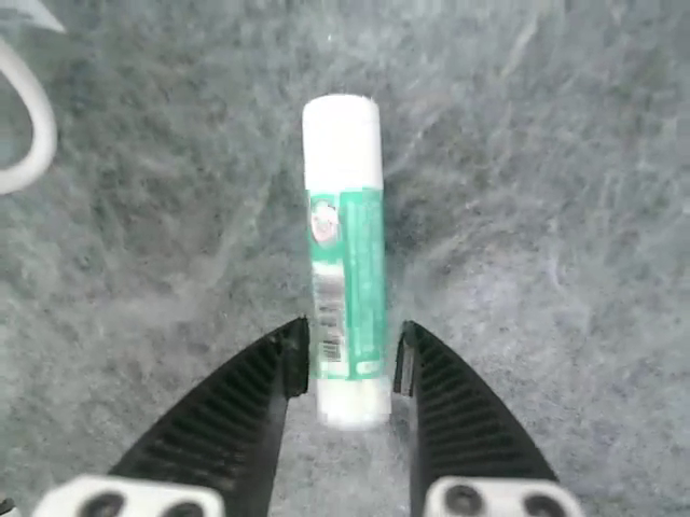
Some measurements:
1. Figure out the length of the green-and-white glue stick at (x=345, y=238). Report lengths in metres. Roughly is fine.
0.08 metres
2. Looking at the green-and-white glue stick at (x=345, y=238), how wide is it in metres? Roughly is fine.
0.02 metres
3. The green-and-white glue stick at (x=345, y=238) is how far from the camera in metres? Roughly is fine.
0.12 metres
